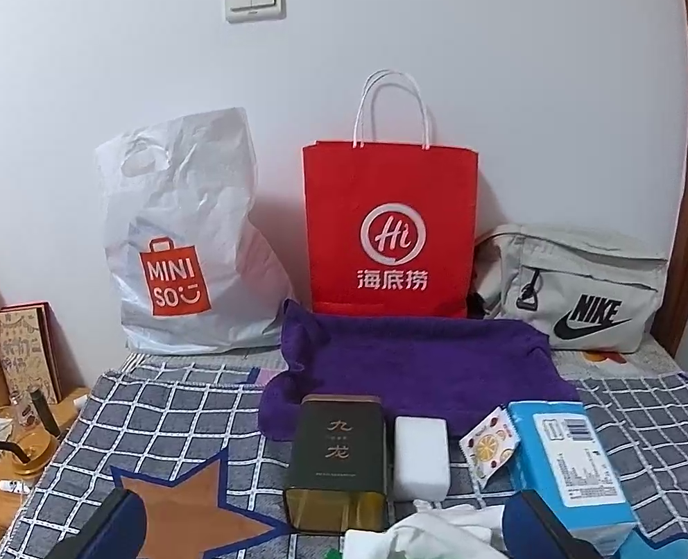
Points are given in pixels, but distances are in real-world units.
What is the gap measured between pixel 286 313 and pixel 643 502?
1.640ft

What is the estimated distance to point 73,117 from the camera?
0.605 meters

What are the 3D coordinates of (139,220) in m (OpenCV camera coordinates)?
(-0.245, -0.081, 0.476)

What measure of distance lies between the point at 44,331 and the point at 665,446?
3.507 feet

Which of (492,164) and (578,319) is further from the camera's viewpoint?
(492,164)

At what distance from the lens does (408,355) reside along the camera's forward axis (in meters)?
0.569

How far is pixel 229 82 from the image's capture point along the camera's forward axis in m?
0.601

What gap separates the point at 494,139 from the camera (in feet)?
2.092

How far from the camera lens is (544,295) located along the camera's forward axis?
0.583 m

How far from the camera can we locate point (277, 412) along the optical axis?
413 mm

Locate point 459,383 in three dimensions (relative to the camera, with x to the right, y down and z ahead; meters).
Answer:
(0.146, 0.127, 0.510)

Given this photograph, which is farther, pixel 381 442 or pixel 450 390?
pixel 450 390

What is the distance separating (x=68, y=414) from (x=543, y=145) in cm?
100.6

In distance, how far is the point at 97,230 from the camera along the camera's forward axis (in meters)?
0.682

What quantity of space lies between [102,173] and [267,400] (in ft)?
1.179

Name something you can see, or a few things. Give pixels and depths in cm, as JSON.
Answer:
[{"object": "white gloves", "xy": [437, 535], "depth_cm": 21.4}, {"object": "purple towel", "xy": [416, 369], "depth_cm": 54.0}, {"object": "tissue pack", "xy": [569, 459], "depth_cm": 31.5}]

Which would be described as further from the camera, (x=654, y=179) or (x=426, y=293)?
(x=654, y=179)

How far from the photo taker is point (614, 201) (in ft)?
2.183
